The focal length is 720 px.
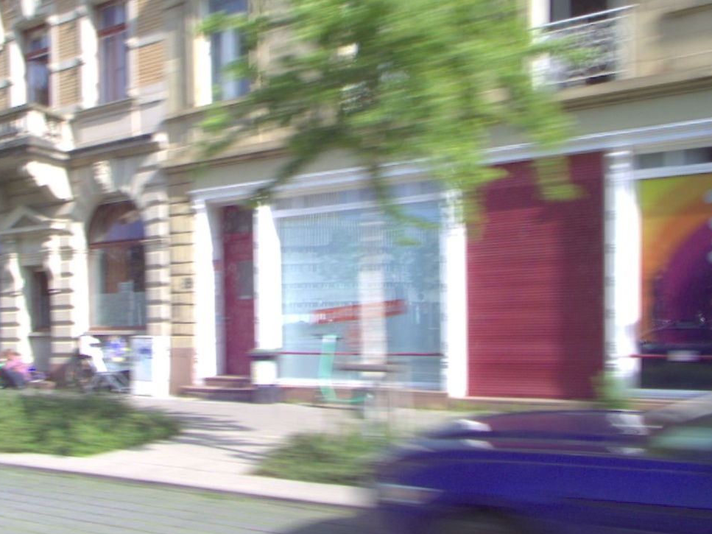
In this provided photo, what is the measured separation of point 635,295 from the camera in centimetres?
1065

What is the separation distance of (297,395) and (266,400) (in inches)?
22.7

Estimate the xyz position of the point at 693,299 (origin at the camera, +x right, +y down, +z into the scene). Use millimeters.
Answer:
(4434, 457, 10410)

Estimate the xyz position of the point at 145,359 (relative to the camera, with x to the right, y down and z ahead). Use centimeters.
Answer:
(-405, 170, 1341)

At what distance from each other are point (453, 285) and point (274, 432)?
12.7 ft

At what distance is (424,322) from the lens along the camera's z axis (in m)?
11.9

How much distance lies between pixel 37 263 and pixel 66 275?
960mm

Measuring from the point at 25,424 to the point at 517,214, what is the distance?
7.52m

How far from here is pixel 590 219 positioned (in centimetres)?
1091

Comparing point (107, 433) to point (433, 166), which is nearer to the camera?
point (433, 166)

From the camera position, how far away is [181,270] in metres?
13.6

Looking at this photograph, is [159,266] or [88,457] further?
[159,266]

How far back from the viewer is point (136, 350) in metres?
13.5

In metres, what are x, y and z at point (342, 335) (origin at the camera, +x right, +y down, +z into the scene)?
(-0.26, 1.14, 12.57)

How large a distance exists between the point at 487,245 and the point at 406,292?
1481mm

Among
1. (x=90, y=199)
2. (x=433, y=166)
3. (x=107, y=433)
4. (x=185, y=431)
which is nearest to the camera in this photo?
(x=433, y=166)

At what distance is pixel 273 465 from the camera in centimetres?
702

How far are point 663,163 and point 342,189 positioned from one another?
4754mm

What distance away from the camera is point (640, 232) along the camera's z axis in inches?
422

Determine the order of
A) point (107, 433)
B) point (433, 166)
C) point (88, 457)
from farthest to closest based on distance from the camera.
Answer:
1. point (107, 433)
2. point (88, 457)
3. point (433, 166)

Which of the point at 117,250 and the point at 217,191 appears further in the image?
the point at 117,250

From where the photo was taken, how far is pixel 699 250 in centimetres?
1043

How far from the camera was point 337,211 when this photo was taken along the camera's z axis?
12.6 metres
